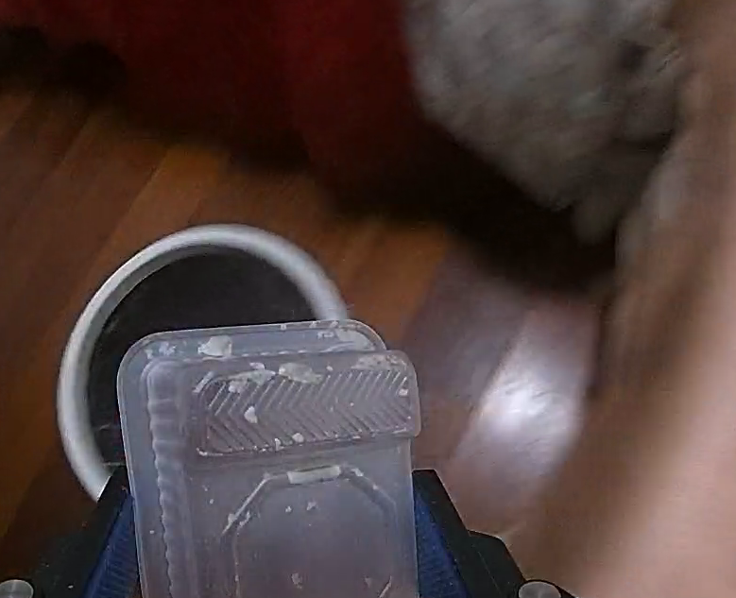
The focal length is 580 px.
### Find the white-rimmed waste bin and give the pixel. Don't guess: give none if it isn't shown.
(91, 352)

### What's the range from the camera to the surface at (272, 83)? Reply in plain English.
Relative to the camera, the surface at (272, 83) sits at a depth of 0.620 m.

